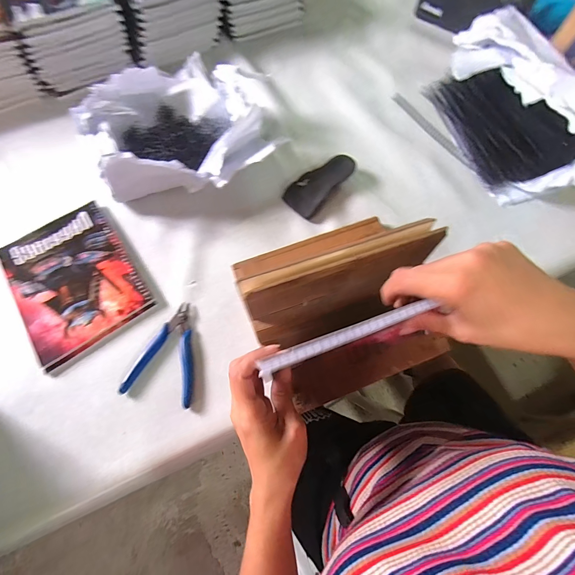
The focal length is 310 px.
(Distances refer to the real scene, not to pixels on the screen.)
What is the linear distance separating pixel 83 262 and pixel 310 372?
0.339 metres

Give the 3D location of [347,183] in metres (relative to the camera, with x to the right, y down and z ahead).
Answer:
(0.090, -0.157, 0.467)

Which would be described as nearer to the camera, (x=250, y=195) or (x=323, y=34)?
(x=250, y=195)

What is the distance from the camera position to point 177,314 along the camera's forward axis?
39.6 centimetres

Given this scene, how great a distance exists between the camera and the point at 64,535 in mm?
913

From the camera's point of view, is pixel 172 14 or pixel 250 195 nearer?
pixel 250 195

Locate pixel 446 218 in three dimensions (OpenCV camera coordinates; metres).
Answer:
(0.235, -0.102, 0.458)

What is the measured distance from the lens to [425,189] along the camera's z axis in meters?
0.477

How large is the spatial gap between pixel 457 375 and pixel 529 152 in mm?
398

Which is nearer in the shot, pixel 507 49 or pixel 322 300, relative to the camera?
pixel 322 300

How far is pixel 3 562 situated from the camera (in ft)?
2.909

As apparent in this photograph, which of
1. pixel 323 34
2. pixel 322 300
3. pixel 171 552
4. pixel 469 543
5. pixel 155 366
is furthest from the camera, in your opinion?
pixel 171 552

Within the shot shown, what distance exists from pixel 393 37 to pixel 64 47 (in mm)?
591

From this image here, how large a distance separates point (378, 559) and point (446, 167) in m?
0.504

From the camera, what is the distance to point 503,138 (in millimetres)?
474

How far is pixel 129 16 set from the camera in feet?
1.694

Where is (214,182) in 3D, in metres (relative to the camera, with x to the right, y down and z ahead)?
(-0.102, -0.147, 0.432)

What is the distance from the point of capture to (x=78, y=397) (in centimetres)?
36.3

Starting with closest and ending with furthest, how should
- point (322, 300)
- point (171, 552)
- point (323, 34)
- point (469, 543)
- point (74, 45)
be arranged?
point (469, 543) < point (322, 300) < point (74, 45) < point (323, 34) < point (171, 552)

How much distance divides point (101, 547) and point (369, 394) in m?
0.959

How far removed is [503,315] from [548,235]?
35.4 cm

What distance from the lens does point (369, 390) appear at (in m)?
1.127

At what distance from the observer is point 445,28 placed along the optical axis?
0.613 meters
